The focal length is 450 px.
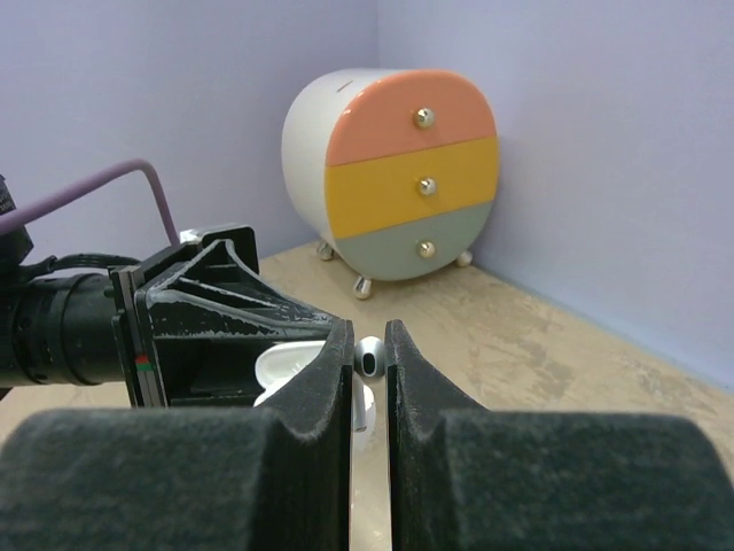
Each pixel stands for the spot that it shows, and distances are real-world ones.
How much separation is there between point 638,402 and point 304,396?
40.5 centimetres

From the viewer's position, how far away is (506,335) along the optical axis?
0.487 meters

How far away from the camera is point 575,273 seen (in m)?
0.529

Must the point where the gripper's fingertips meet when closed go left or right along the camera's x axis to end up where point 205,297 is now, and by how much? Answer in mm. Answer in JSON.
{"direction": "left", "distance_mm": 76}

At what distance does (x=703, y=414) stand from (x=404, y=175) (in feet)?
1.170

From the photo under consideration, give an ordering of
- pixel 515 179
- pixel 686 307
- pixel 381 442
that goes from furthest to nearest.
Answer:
pixel 515 179 > pixel 686 307 > pixel 381 442

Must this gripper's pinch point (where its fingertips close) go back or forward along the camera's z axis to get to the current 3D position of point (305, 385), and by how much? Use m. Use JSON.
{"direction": "back", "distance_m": 0.058}

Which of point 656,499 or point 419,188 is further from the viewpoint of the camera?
point 419,188

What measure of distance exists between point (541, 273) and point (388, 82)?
0.982 feet

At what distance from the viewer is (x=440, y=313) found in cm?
52.9

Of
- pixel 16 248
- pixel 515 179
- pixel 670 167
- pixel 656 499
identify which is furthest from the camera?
pixel 515 179

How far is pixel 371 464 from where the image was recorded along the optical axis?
1.176 ft

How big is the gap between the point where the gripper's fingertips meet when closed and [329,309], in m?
0.406

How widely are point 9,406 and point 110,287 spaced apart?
0.372 m

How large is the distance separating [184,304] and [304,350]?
0.053 meters

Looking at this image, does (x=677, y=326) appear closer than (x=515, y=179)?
Yes

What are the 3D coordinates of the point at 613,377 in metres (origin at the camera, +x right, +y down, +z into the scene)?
(0.226, 0.090, 0.424)

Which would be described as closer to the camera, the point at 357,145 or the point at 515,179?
the point at 357,145

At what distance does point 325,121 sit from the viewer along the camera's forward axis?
0.469 meters

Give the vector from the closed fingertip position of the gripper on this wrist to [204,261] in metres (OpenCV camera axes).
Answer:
(-0.090, -0.027, 0.090)

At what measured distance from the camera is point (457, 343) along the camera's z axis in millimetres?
481

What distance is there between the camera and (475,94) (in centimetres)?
49.7

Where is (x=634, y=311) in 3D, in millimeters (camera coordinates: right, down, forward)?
(279, 32, 480)

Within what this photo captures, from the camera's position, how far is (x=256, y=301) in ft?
0.688

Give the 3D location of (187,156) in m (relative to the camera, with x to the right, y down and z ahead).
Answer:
(-0.252, -0.168, 0.603)

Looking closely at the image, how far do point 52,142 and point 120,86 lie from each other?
0.102 metres

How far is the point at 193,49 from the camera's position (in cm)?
55.8
